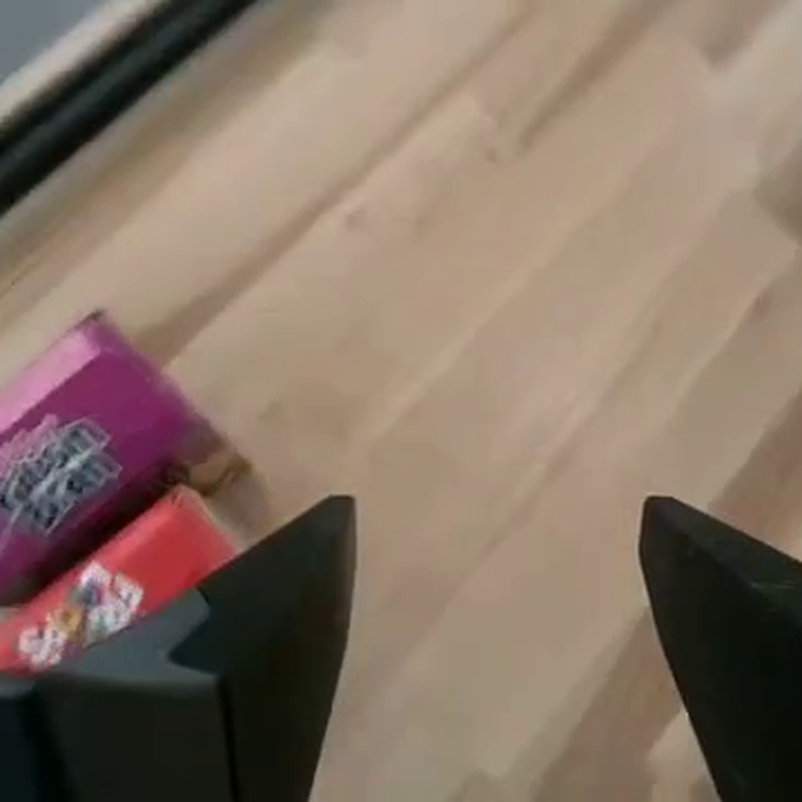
### Figure out whether the red cereal box located at (x=168, y=549) lies left or right of the hand.
left

### How much lateral travel brings the tool tip in line with the magenta box located at (x=5, y=500) in inches?
4.6 left

### I need the approach-axis distance from the fingertips to the red cereal box located at (x=168, y=549). Answer in inches.
2.5

